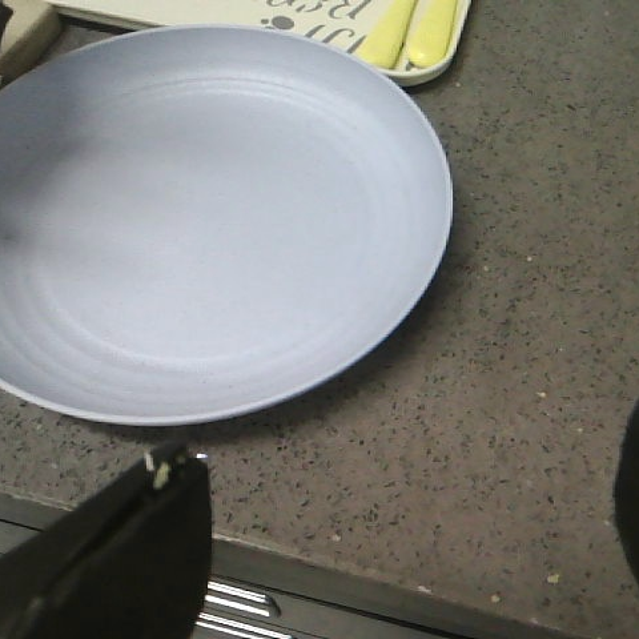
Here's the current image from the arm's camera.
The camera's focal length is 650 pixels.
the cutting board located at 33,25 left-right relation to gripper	left
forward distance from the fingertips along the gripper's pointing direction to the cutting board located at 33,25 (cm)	29.3
